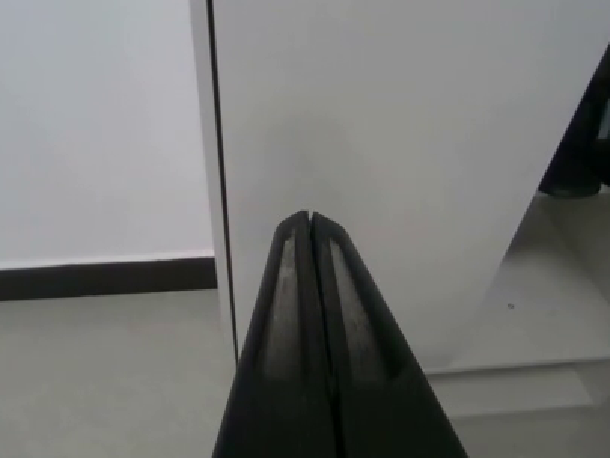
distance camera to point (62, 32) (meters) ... 0.404
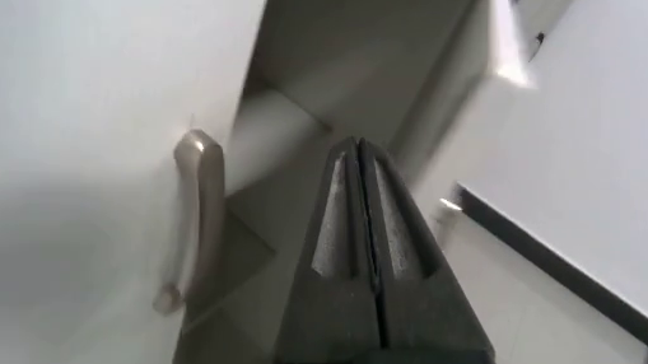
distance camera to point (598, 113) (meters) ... 0.874
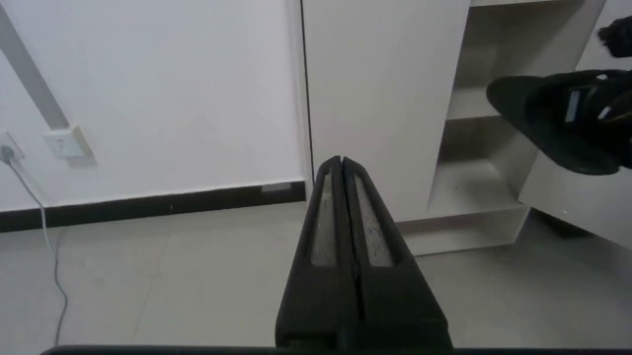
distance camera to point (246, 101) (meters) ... 0.622
